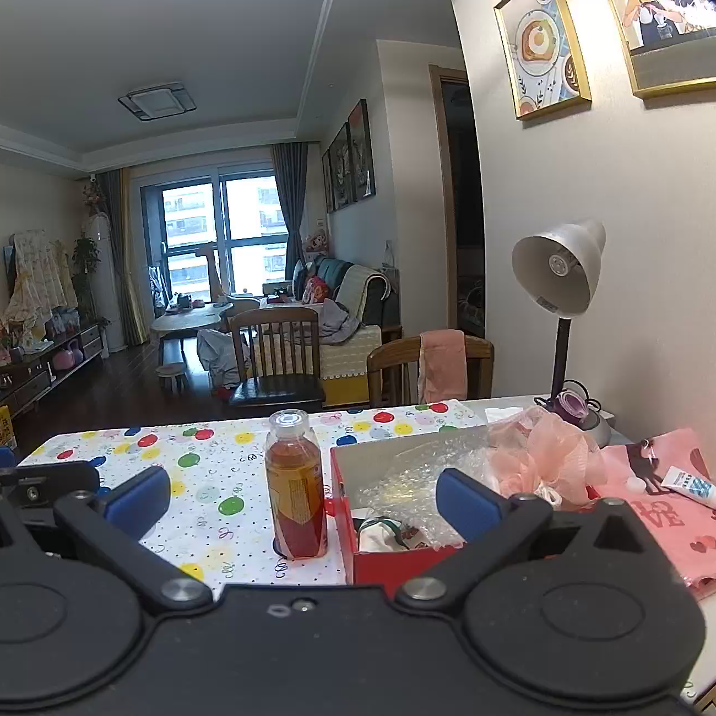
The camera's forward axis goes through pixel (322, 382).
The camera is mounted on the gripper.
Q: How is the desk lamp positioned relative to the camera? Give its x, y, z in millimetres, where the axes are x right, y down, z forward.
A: (366, -160, 504)
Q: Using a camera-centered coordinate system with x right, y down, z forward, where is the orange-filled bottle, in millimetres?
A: (-13, 101, 435)
